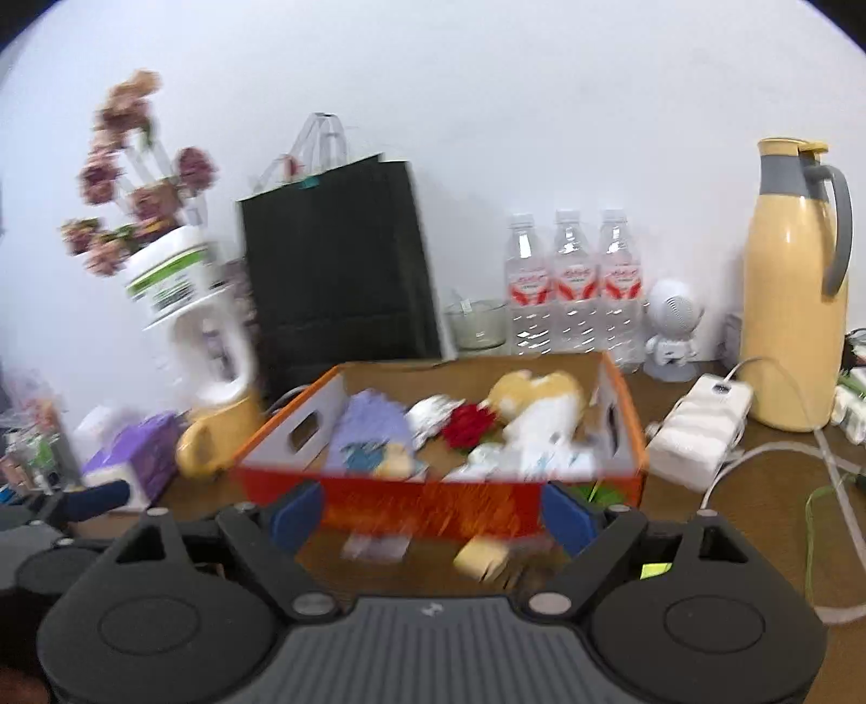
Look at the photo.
1. How far is the red flower at (470,421) from me, looking through this camera? Use a full sentence.
By my estimate, the red flower at (470,421) is 393 millimetres from the camera.
2. Tell me how wide the red flower at (470,421) is. Use a full sentence.
For the red flower at (470,421), the width is 49 millimetres.
3. need distance the red flower at (470,421) to the purple cloth at (371,416)
Use a full sentence.
Measured in 3D, the distance from the red flower at (470,421) to the purple cloth at (371,416) is 119 millimetres.
